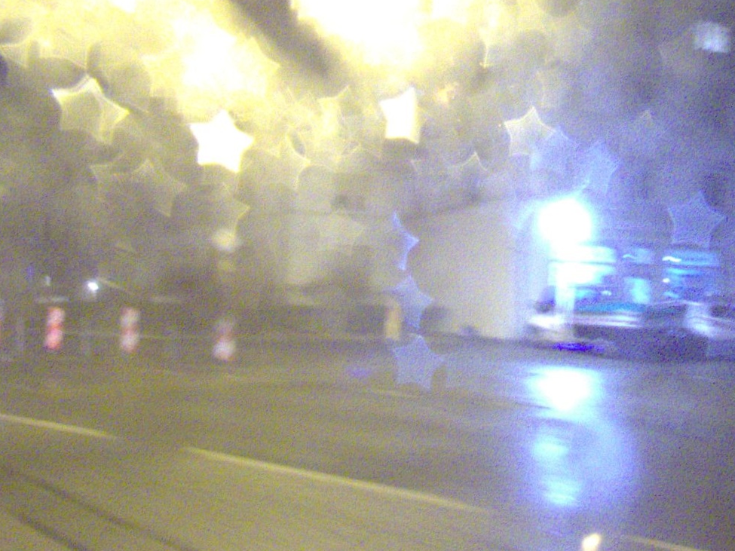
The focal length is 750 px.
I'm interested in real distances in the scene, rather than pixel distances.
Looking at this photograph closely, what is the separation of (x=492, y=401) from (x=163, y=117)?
2440cm

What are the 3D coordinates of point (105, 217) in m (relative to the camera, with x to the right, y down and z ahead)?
(-15.14, -3.30, 46.60)

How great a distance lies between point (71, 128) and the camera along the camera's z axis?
169ft

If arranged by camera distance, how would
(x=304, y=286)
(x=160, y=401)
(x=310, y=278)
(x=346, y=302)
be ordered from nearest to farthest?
(x=160, y=401) < (x=346, y=302) < (x=304, y=286) < (x=310, y=278)

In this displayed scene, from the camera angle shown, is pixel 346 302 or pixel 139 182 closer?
pixel 346 302

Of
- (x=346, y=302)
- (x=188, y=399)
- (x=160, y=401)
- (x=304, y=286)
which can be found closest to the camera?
(x=188, y=399)

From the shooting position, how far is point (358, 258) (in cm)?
3246

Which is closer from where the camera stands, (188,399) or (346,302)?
(188,399)

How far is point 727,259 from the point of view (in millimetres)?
27662

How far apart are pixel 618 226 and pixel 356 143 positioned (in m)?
11.9

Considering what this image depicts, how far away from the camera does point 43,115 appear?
54.2 m

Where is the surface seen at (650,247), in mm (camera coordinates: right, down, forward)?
(10530, -1008, 26923)

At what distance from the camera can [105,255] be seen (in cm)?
4647

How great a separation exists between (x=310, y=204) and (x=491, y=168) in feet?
28.8

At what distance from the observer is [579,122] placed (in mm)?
25604

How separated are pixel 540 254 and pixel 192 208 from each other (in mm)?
19499

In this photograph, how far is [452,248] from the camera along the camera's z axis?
2882 centimetres

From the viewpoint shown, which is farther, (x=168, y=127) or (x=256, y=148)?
(x=168, y=127)

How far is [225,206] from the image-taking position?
35615mm

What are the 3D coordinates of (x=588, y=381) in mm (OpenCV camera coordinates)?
(3695, 1715, 12191)

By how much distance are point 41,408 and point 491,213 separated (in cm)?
1472

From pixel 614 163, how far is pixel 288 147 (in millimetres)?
13349

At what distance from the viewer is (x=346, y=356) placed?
689 inches
